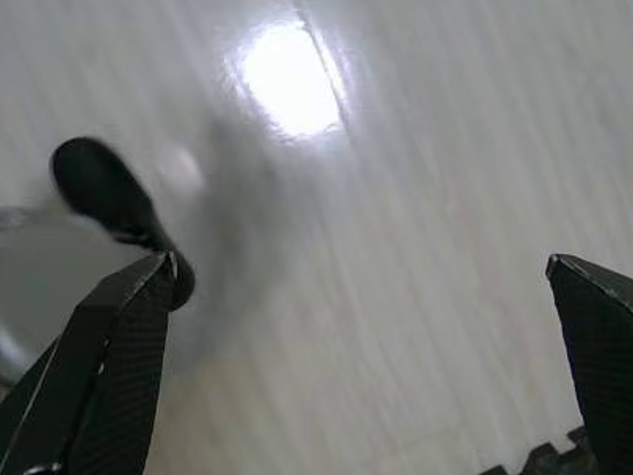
Input: how far away is point (284, 358) from the camera in this shot
Use a full sentence.
Output: In camera coordinates, point (284, 358) has a depth of 64.0 centimetres.
Input: Is point (478, 472) further back in the scene than point (77, 3)? Write 1 for yes and 0 for no.
Output: 1
Input: Distance of point (582, 112) from the lens? Use a full sentence.
Output: Looking through the camera, point (582, 112) is about 60.6 centimetres away.
Input: need distance point (469, 325) to point (284, 358)
Use a full sentence.
Output: Point (469, 325) and point (284, 358) are 18.8 centimetres apart.
Input: Depth reading at point (284, 405)? Use a full sentence.
Output: The range from the camera to point (284, 405) is 65.0 centimetres.
Input: How far is point (469, 325) from where the picture was taken? Use a full sentence.
Output: The scene depth at point (469, 325) is 64.4 centimetres.
Input: Depth to point (119, 88), please. Use a full sentence.
Output: The picture puts point (119, 88) at a depth of 57.2 centimetres.
